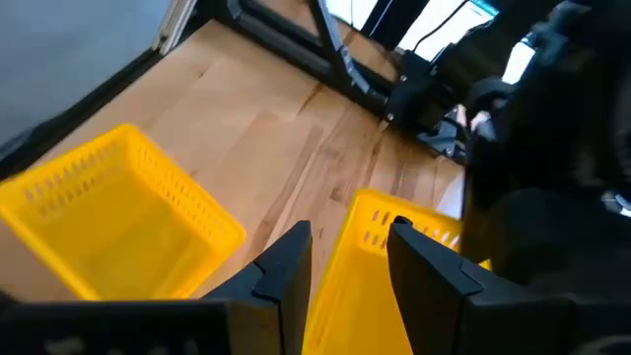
Measured from the fingertips, the yellow basket @ (x=110, y=213) is 277 mm away.
